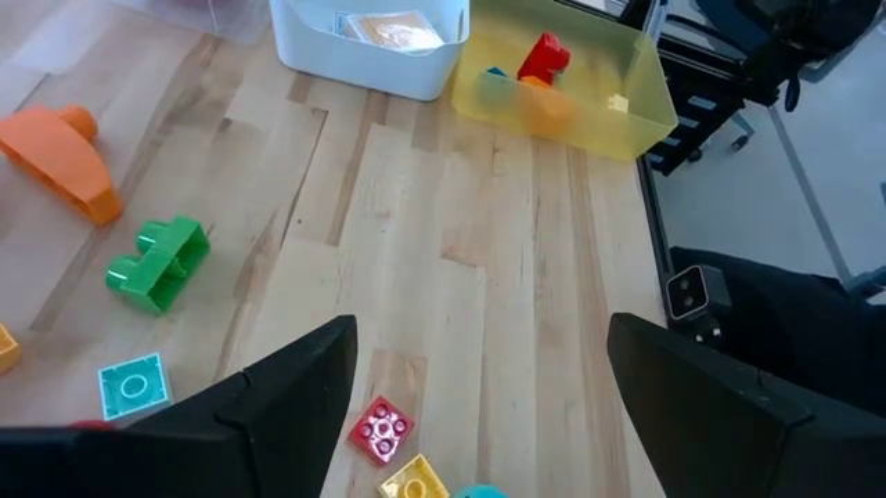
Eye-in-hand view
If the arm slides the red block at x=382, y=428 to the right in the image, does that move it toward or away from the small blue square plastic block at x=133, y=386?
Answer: away from
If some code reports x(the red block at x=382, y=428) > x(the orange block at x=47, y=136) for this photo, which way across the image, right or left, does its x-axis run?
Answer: right
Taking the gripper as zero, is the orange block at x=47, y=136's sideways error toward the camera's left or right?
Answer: left
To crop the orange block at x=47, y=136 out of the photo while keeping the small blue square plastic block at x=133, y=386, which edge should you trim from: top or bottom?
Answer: top
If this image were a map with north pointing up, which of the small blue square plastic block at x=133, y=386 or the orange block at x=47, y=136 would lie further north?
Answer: the orange block
